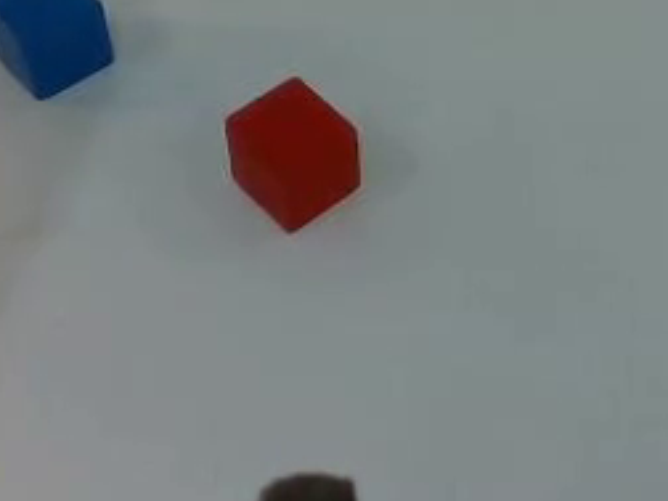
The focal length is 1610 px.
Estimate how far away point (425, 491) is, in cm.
42.9
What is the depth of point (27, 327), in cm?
46.8
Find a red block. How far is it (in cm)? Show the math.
Pixel: (290, 139)
Edges: (257, 98), (331, 208)
Size in pixels = sqrt((331 - 257)^2 + (208 - 98)^2) = 133 px
Actual size: about 4.0 cm
Depth = focal length * actual size / size in pixels = 1610 * 4.0 / 133 = 48.4 cm
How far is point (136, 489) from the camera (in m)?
0.434
